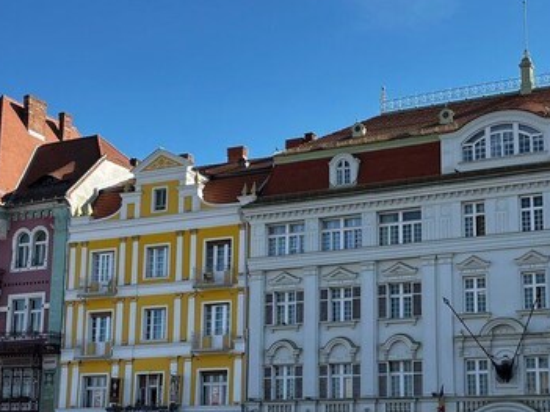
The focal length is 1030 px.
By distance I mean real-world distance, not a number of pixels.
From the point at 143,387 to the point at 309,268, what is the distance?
34.3ft

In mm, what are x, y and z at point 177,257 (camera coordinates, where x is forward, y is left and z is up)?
(51107, 4807, -2578)

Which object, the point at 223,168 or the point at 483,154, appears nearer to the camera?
the point at 483,154

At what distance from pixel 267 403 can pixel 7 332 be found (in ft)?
51.5

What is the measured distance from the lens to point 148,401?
4992 cm

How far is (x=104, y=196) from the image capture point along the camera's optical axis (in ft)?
182

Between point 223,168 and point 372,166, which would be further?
point 223,168

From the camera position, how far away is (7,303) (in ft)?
180

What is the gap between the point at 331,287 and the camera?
47.0 metres

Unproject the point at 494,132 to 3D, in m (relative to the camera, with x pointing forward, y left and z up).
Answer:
(44.84, -9.58, 3.21)

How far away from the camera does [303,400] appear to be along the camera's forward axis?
4617cm

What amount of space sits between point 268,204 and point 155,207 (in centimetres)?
670

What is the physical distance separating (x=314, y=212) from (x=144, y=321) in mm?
10427

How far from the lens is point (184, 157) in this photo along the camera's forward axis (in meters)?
53.2

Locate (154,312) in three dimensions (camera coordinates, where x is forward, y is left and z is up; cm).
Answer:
(5127, 601, -532)

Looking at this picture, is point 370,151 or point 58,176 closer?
point 370,151

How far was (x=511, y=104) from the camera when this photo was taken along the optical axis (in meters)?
47.7

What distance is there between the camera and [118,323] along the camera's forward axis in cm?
5164

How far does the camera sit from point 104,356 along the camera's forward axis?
2019 inches

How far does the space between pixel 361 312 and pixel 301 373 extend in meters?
4.01

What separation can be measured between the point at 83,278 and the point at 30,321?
4.02 meters
